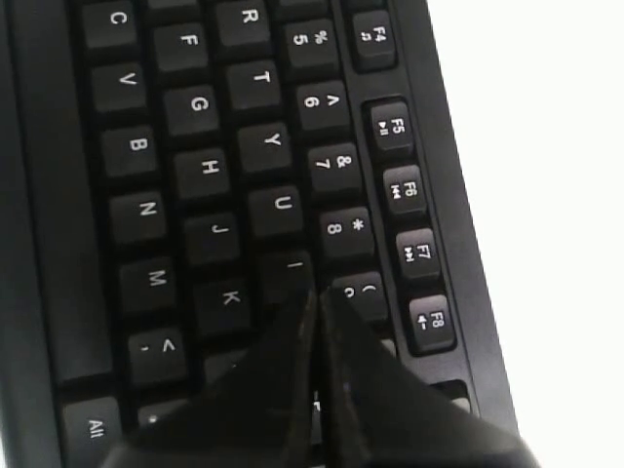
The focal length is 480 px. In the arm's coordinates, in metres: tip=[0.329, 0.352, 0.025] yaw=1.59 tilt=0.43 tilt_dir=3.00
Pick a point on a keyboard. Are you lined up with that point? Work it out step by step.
Keyboard: at (244, 163)
Spot straight below the gripper: (311, 337)
Gap right in the image ~ -0.020 m
Gap up in the image ~ 0.049 m
Image right, in the arm's axes = (cos(yaw), sin(yaw)) = (cos(1.59), sin(1.59)) = (-0.019, 1.000)
Image up, in the arm's axes = (-sin(yaw), cos(yaw)) = (-1.000, -0.019)
Move = gap right * image right + gap up * image up = -0.020 * (-0.019, 1.000) + 0.049 * (-1.000, -0.019) = (-0.049, -0.021) m
New position = tip + move = (0.329, 0.352) + (-0.049, -0.021) = (0.280, 0.331) m
Distance to move = sqrt((-0.049)**2 + (-0.021)**2) = 0.053 m
Lined up (within 0.02 m)? 0.053 >= 0.02, so no
